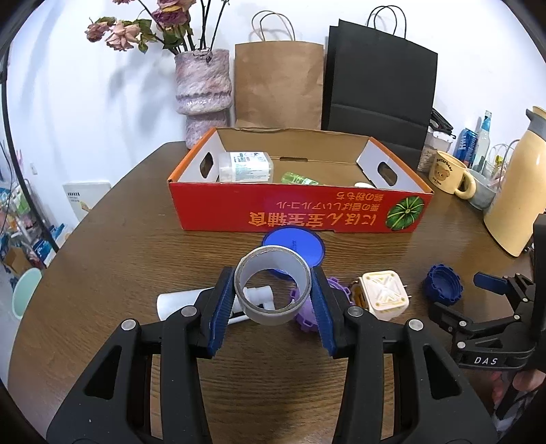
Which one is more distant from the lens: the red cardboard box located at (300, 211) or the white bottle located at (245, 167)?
Farther: the white bottle
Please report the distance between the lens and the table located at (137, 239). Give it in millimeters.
It's roughly 230 mm from the lens.
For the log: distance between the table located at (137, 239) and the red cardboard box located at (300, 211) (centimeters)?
Looks like 20.8 cm.
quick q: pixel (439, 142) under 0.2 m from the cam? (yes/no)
No
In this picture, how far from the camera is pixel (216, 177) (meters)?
0.336 m.
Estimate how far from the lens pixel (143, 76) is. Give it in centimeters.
That's 42.1 cm.
